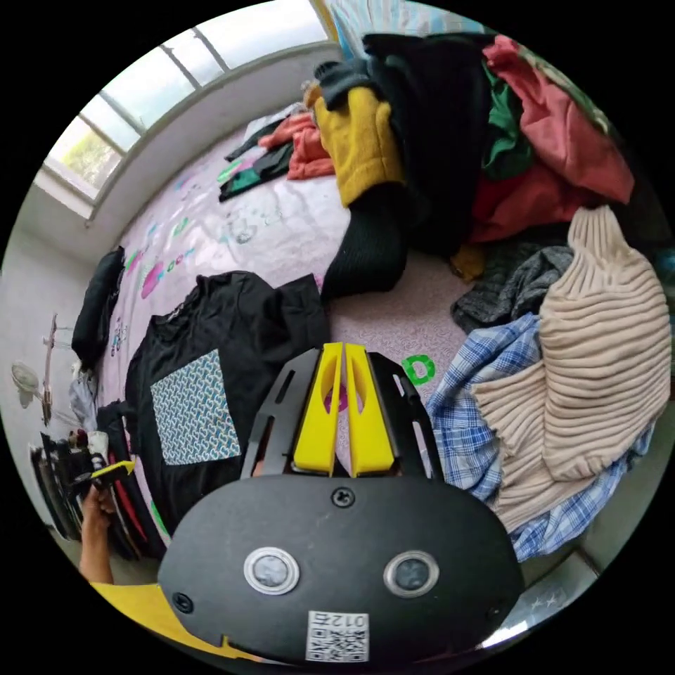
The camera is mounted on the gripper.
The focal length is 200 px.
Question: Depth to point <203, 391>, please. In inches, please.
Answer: The camera is 12.0 inches from point <203, 391>.

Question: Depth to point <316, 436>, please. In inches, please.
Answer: The camera is 2.6 inches from point <316, 436>.

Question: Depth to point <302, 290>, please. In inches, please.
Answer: The camera is 11.4 inches from point <302, 290>.

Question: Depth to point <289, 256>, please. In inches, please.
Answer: The camera is 13.1 inches from point <289, 256>.

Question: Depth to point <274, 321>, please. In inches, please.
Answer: The camera is 10.8 inches from point <274, 321>.

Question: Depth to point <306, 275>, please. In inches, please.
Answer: The camera is 11.9 inches from point <306, 275>.

